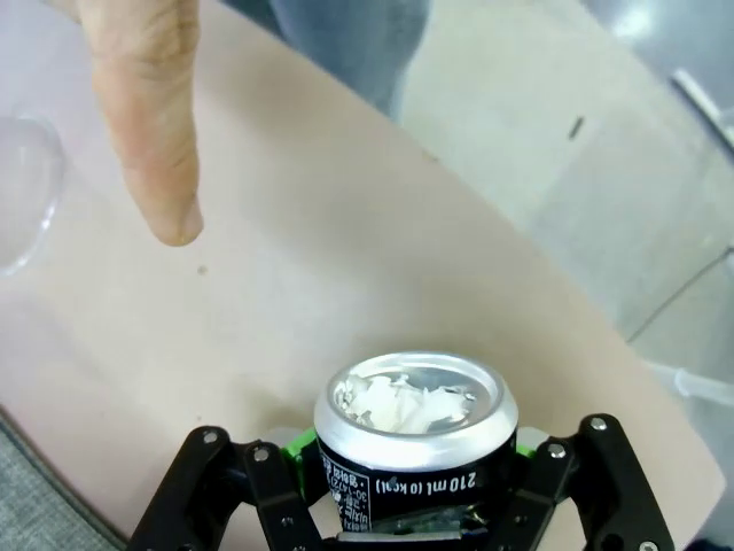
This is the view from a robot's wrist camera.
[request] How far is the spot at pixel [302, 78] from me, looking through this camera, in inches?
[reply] 6.4
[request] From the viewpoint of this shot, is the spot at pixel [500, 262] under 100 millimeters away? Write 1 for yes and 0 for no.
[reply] 0
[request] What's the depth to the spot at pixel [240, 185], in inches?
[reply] 6.4
